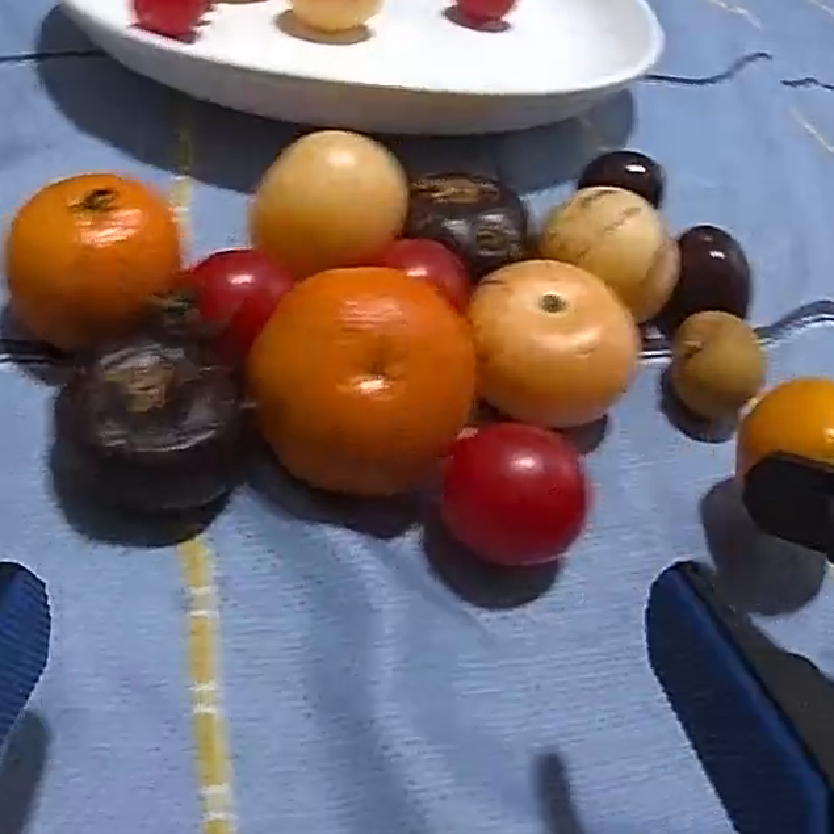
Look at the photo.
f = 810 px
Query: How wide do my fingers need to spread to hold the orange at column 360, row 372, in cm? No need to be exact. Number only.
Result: 4
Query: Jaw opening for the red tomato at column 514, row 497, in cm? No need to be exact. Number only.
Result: 3
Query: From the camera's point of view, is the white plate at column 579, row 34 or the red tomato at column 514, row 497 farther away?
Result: white plate
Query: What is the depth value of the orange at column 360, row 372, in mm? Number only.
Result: 153
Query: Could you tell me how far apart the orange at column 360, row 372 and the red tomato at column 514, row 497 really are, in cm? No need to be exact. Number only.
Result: 4
